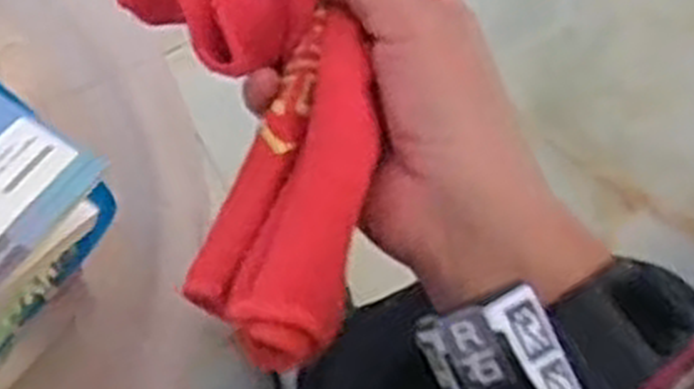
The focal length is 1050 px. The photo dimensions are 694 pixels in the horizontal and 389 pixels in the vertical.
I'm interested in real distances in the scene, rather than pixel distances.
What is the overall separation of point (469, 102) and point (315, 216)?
63mm

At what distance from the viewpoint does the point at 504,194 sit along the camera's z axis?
1.073ft

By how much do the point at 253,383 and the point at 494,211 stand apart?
48.8 centimetres

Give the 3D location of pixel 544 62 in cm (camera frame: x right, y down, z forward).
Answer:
(18.1, -12.3, 99.3)

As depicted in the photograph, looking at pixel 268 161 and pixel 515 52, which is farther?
pixel 515 52

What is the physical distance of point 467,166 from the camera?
0.327m

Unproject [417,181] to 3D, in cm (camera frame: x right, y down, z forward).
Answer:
(2.2, -0.4, 33.2)

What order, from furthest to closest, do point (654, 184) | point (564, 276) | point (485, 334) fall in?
1. point (654, 184)
2. point (564, 276)
3. point (485, 334)

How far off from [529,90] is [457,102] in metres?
0.678

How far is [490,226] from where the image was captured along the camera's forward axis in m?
0.324

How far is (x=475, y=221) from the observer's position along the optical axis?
1.068ft

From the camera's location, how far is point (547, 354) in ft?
0.939

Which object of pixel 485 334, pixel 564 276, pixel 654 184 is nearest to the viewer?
pixel 485 334

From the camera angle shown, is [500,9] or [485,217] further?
[500,9]

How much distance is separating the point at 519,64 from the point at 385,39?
0.681 metres

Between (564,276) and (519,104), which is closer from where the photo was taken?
(564,276)

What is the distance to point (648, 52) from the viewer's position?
0.961 metres

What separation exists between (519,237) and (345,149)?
5.8cm

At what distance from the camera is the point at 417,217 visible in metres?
0.334

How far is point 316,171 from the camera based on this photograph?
1.045 ft

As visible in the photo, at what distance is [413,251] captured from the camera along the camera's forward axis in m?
0.337

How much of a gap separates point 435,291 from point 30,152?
17.9cm

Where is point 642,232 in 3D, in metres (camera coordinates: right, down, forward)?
(0.246, 0.031, 0.914)
